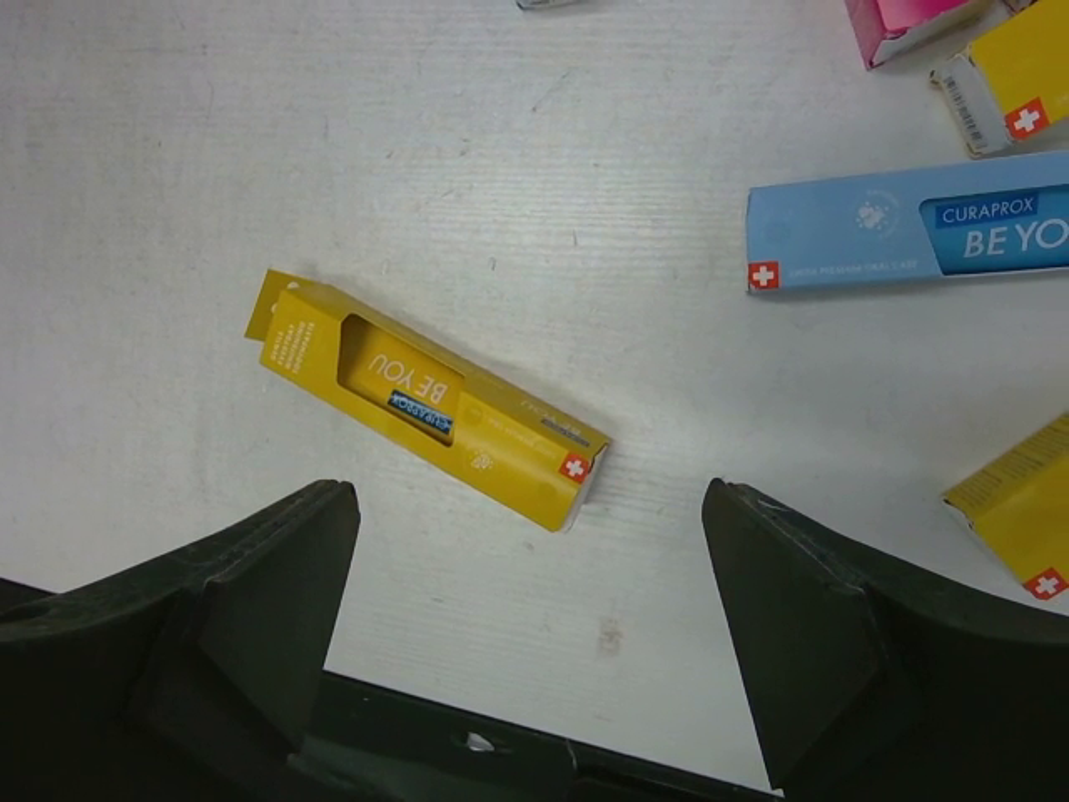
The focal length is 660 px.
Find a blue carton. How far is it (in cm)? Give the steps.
Position in the image: (974, 218)
Endpoints: (904, 172), (913, 279)
Apparent span = sqrt((913 - 904)^2 + (279 - 172)^2) = 107 px
Physical span ≈ 3.5 cm
Depth = focal length * physical span / apparent span = 660 * 3.5 / 107 = 21.6 cm
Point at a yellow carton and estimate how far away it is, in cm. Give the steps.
Position in the image: (473, 425)
Endpoints: (395, 442), (445, 349)
Apparent span = sqrt((445 - 395)^2 + (442 - 349)^2) = 106 px
Physical span ≈ 4.8 cm
Depth = focal length * physical span / apparent span = 660 * 4.8 / 106 = 29.9 cm
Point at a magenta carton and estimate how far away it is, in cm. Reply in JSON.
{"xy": [889, 25], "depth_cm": 21.3}
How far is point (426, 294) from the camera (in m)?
0.308
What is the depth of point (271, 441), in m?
0.346
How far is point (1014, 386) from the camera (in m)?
0.245
